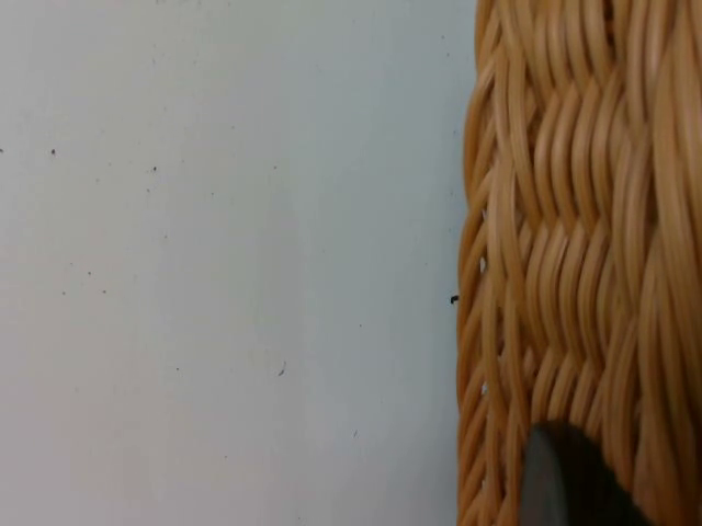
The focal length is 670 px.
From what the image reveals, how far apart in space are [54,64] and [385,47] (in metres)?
0.136

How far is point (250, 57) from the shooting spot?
0.251 meters

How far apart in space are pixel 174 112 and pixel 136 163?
0.076 feet

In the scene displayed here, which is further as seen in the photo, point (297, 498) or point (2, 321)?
point (297, 498)

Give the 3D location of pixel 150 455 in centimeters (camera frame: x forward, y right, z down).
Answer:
(23.4, -7.1, 6.2)

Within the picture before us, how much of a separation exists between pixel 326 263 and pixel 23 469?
0.423ft

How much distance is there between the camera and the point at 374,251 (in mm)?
290

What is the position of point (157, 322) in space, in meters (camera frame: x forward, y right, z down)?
(0.234, -0.068, 0.017)

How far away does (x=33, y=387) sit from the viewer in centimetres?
21.1

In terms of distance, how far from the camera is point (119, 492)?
0.228 metres

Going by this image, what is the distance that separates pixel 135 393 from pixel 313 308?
7.6cm

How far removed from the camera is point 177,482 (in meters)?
0.240

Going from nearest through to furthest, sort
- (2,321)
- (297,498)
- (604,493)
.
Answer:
(604,493)
(2,321)
(297,498)

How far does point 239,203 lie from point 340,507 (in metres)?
0.134

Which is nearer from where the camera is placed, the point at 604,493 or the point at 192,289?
the point at 604,493

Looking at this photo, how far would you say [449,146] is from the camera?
311mm

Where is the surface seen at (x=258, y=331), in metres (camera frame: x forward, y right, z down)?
(0.257, -0.037, 0.022)

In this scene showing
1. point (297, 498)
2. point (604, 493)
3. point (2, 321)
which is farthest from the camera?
point (297, 498)

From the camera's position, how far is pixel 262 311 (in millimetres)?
258

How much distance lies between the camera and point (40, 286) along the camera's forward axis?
0.692 ft

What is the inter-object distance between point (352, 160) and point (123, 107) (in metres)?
0.095

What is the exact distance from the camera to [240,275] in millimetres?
252

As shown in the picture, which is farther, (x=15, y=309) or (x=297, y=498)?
(x=297, y=498)
